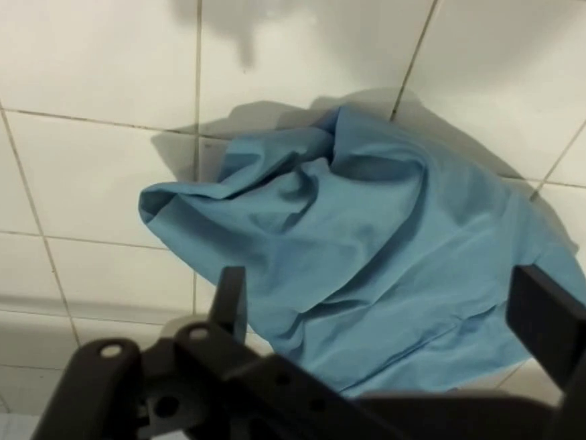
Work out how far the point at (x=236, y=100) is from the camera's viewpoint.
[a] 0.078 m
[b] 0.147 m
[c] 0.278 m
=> [c] 0.278 m
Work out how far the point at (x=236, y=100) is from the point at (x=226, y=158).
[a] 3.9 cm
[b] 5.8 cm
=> [a] 3.9 cm
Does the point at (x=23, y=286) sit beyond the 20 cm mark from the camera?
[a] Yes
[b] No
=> [a] Yes
